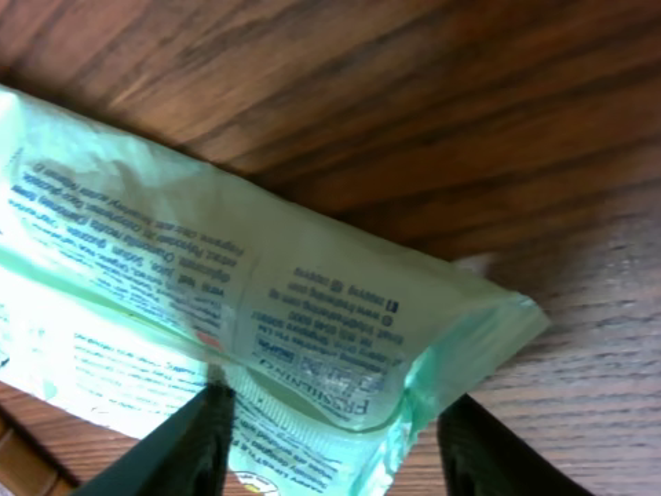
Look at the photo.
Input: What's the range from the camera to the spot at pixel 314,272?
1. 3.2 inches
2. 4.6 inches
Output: 1
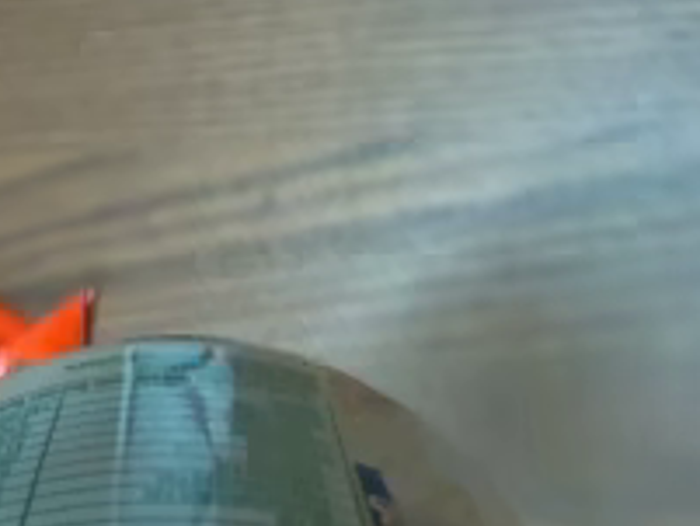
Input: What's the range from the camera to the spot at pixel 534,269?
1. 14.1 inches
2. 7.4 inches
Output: 1
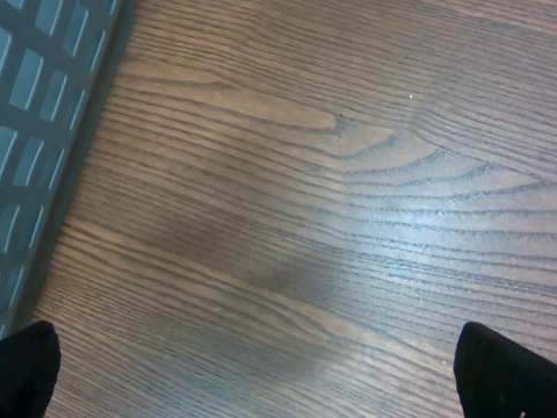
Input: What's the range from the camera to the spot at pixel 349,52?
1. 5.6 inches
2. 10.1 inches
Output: 2
